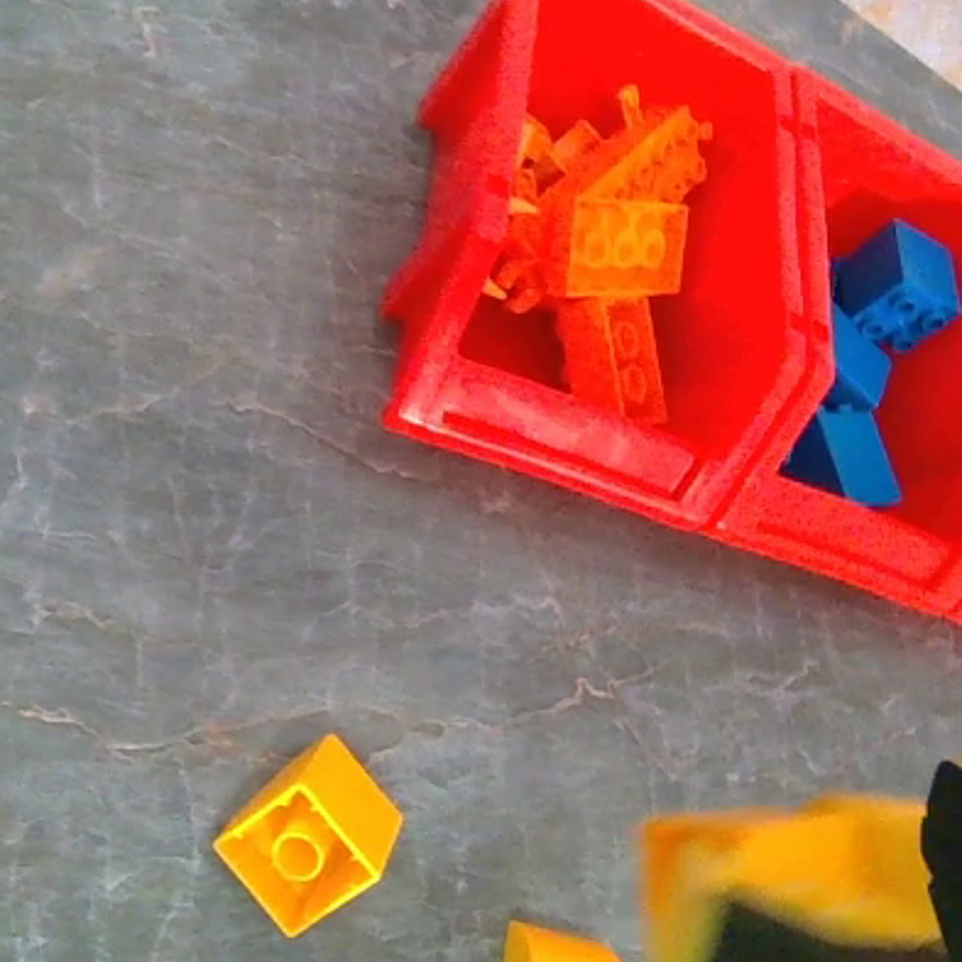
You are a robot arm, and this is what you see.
- Am I to the right of the yellow lego @ <309, 845>, meaning I should slide left? True or false?
- true
- What forward distance along the gripper's pointing direction separates the fingertips from the yellow lego @ <309, 845>? [cm] A rough figure will do. Spell it out.
- eleven centimetres
- To aim straight at the yellow lego @ <309, 845>, how far up or down in the tool frame should the gripper travel? [cm] A rough figure will do. Spell it out.
- down: thirteen centimetres
